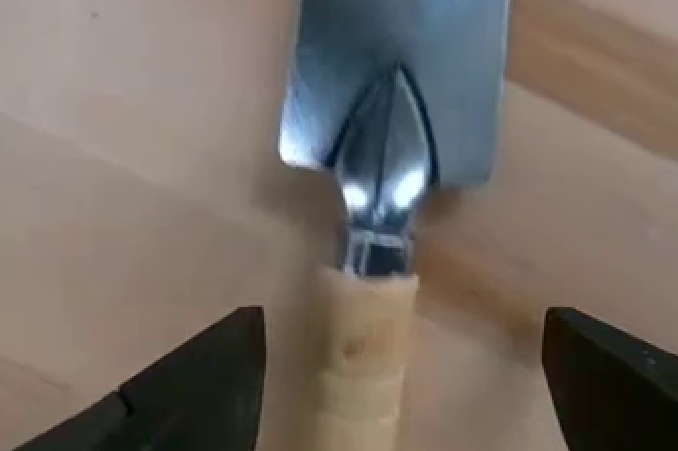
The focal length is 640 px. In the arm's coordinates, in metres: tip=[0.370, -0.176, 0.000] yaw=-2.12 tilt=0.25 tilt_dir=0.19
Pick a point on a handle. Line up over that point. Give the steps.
Handle: at (361, 367)
Spot straight below the gripper: (417, 328)
Offset right in the image ≈ -0.009 m
Offset up in the image ≈ -0.005 m
Image right, in the arm's axes = (cos(yaw), sin(yaw)) = (cos(-2.12), sin(-2.12)) = (-0.522, -0.853)
Image up, in the arm's axes = (-sin(yaw), cos(yaw)) = (0.853, -0.522)
Move = offset right · image right + offset up · image up = -0.009 · (-0.522, -0.853) + (-0.005) · (0.853, -0.522) = (0.000, 0.010) m
Goal = tip + move = (0.370, -0.176) + (0.000, 0.010) = (0.370, -0.166) m
Length of the move = √(0.000² + 0.010²) = 0.010 m
Lined up before moving (within 0.02 m)? 0.010 < 0.02, so yes
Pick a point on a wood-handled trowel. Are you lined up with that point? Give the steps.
Wood-handled trowel: at (393, 103)
Spot straight below the gripper: (417, 328)
Offset right in the image ≈ -0.005 m
Offset up in the image ≈ 0.038 m
Image right, in the arm's axes = (cos(yaw), sin(yaw)) = (cos(-2.12), sin(-2.12)) = (-0.522, -0.853)
Image up, in the arm's axes = (-sin(yaw), cos(yaw)) = (0.853, -0.522)
Move = offset right · image right + offset up · image up = -0.005 · (-0.522, -0.853) + 0.038 · (0.853, -0.522) = (0.035, -0.016) m
Goal = tip + move = (0.370, -0.176) + (0.035, -0.016) = (0.405, -0.192) m
Length of the move = √(0.035² + (-0.016)²) = 0.038 m
Lined up (within 0.02 m)? 0.038 ≥ 0.02, so no
